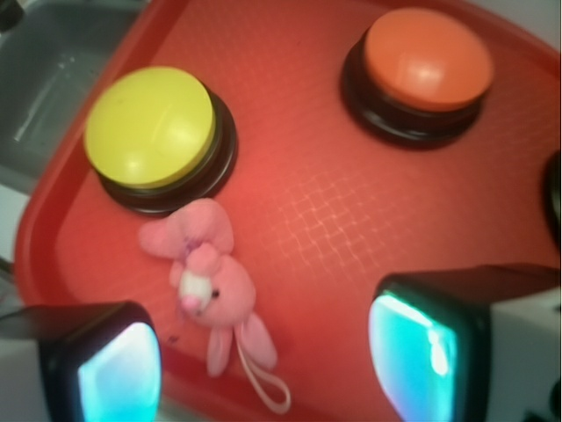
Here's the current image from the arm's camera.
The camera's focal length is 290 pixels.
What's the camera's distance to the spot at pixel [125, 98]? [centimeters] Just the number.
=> 14.7
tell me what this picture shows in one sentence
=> a small pink plush toy lies on a red tray with a yellow and an orange push button, and the gripper's fingers show at the bottom edges.
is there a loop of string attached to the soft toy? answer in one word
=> yes
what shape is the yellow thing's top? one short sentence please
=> it's round and slightly domed.
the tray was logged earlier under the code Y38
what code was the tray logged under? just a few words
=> code Y38
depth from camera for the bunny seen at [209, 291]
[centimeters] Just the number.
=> 12.2
